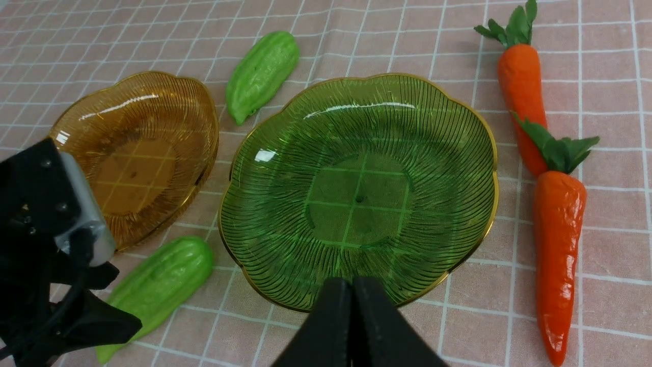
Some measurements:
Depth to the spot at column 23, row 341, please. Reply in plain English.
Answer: Depth: 27.3cm.
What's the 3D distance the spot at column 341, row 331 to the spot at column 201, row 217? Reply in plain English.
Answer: They're about 41.3cm apart.
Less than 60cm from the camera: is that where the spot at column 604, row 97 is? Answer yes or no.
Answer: Yes
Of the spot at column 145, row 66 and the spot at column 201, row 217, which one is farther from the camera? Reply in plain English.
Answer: the spot at column 145, row 66
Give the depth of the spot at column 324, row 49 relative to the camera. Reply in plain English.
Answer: The spot at column 324, row 49 sits about 56.6cm away.
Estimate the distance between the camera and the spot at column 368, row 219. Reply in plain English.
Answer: Depth: 42.7cm.
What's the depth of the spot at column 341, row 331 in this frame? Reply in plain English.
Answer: The camera is 8.8cm from the spot at column 341, row 331.
